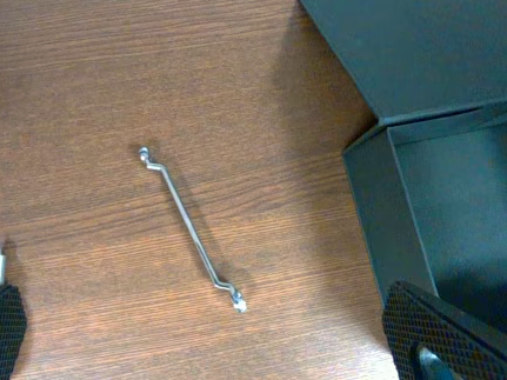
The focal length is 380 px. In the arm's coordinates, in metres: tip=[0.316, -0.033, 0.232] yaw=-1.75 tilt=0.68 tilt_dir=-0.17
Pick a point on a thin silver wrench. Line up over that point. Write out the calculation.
Thin silver wrench: at (222, 285)
Going straight down, the gripper lands at: (206, 271)
Gap right in the picture: about 0.013 m
Gap up in the picture: about -0.011 m
Picture right, in the arm's axes = (cos(yaw), sin(yaw)) = (cos(-1.75), sin(-1.75)) = (-0.178, -0.984)
Picture up, in the arm's axes = (-sin(yaw), cos(yaw)) = (0.984, -0.178)
Move = gap right * picture right + gap up * picture up = 0.013 * (-0.178, -0.984) + (-0.011) * (0.984, -0.178) = (-0.013, -0.011) m
New position = tip + move = (0.316, -0.033) + (-0.013, -0.011) = (0.303, -0.044) m
Length of the move = sqrt((-0.013)^2 + (-0.011)^2) = 0.017 m
Lined up already (within 0.02 m)? 0.017 < 0.02, so yes
